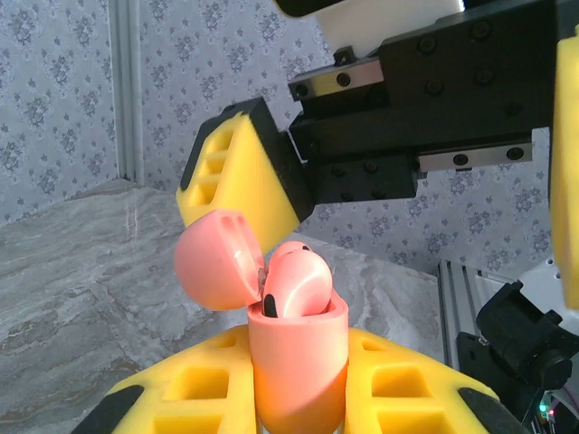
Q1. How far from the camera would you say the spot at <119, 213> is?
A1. About 67.1 cm.

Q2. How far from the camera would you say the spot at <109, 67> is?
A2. About 73.4 cm.

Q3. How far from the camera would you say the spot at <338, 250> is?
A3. About 68.5 cm.

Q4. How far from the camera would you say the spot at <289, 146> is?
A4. About 14.7 cm.

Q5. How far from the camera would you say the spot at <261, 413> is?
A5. About 7.4 cm.

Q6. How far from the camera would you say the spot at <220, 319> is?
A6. About 47.4 cm.

